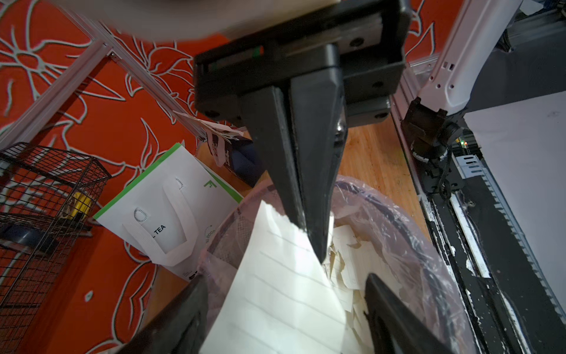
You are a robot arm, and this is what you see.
<question>How far away is the white-and-green bag at (x=166, y=214) from the hand's fingertips? Roughly is fine. Spell it out.</question>
<answer>fifteen inches</answer>
